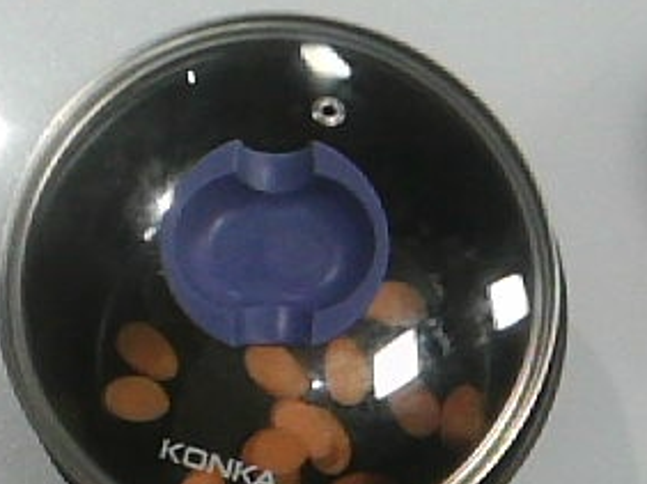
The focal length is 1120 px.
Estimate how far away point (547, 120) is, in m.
0.459
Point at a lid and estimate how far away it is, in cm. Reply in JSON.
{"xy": [281, 280], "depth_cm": 30.5}
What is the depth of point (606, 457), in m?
0.422
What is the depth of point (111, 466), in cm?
33.8
